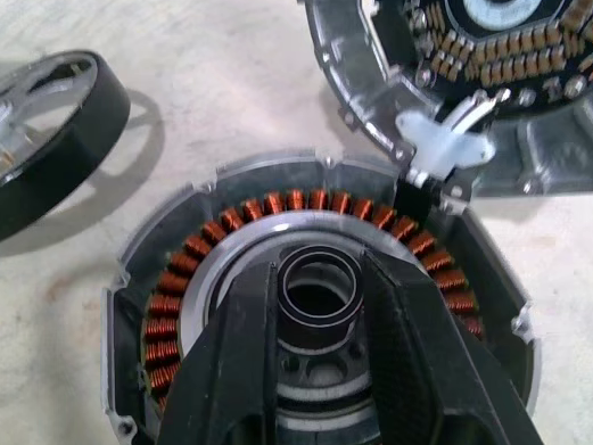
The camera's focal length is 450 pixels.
- Say the depth of the spot at 367,354. I need it in centimetres. Number only.
= 9.1
- Distance of the spot at 573,283 from the lens? I need it in centimetres. Number only.
= 13.6
- Say the depth of the spot at 34,422. I need it in centimetres. Number only.
= 11.4
